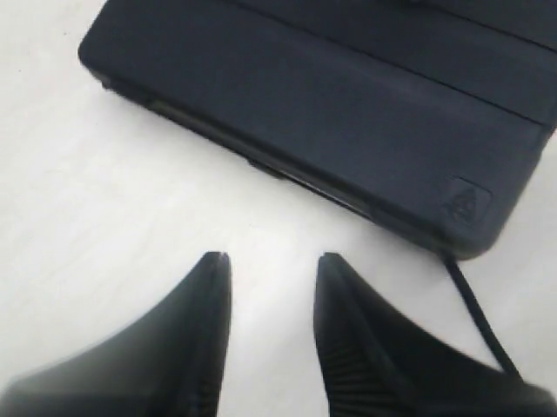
Give me the depth of the table located at [105, 200]. In inches, please. It's about 12.0 inches away.
How far off is the surface at [493, 64] from whoever took this picture? In inches, please. 9.0 inches, roughly.
Which one is more distant from the lens: the surface at [486, 361] or the surface at [351, 393]? That would be the surface at [486, 361].
How much distance separates the camera from the surface at [351, 254]? In inches, please. Roughly 10.7 inches.
Camera distance of the surface at [371, 296]? In inches, please. The depth is 3.5 inches.
